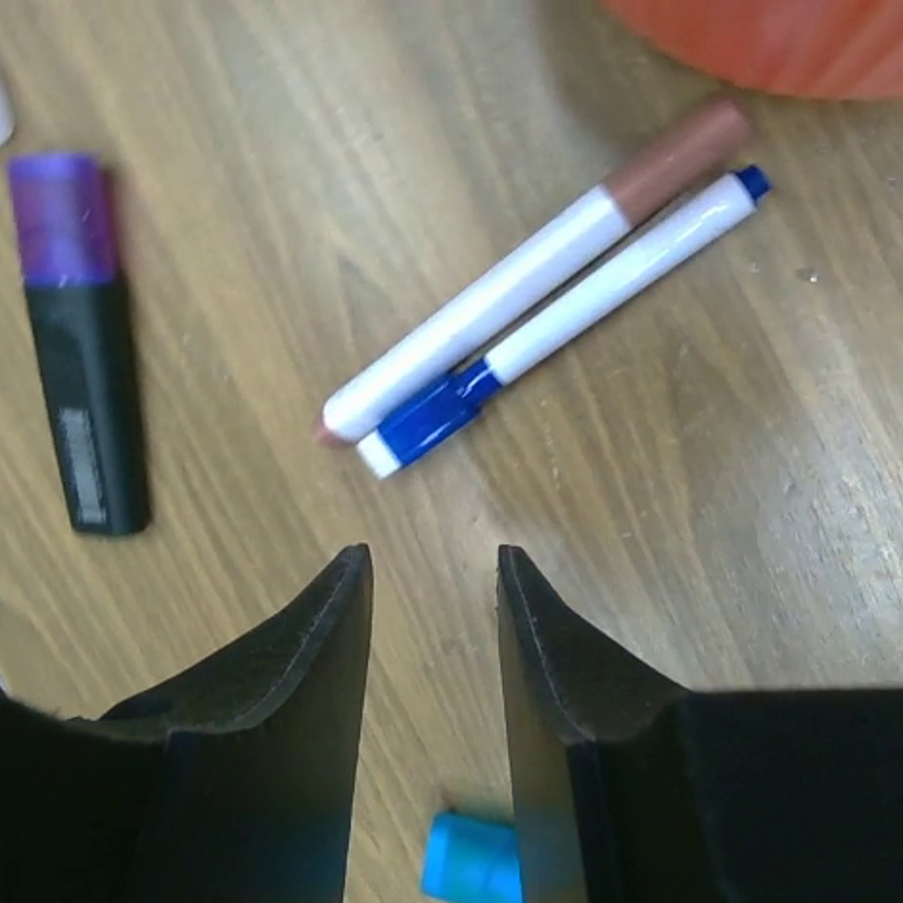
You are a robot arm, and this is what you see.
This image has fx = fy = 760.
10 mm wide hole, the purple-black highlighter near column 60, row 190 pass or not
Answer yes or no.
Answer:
no
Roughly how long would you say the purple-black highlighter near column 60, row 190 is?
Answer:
My estimate is 103 mm.
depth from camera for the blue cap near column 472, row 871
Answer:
Estimated at 209 mm.
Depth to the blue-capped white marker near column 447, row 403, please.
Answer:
It's about 183 mm away.
